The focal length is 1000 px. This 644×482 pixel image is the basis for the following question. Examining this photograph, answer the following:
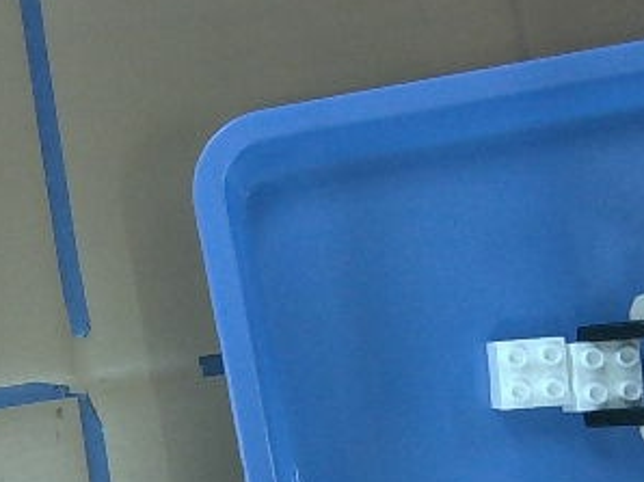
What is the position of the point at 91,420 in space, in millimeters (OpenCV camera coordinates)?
(-111, 87, 472)

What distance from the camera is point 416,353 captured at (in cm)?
48.8

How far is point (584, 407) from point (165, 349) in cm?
20.0

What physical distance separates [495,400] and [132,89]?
9.14 inches

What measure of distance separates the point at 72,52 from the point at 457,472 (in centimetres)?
27.9

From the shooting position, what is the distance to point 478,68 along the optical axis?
20.16 inches

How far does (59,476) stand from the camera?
0.467 metres

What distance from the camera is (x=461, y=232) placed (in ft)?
1.635

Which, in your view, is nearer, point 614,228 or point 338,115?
point 338,115

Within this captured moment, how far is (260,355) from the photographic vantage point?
18.58 inches

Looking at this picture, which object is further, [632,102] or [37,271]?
[632,102]

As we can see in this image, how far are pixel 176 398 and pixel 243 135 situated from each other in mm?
130

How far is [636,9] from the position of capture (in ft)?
1.715

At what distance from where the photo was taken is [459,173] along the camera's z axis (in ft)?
1.646

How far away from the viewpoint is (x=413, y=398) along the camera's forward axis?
48.5 cm

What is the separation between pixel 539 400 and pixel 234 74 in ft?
0.707

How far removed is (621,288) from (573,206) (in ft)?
0.152

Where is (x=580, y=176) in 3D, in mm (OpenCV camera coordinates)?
(126, -31, 507)

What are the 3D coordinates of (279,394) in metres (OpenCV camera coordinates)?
(-0.020, 0.074, 0.478)

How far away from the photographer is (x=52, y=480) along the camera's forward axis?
1.532 ft
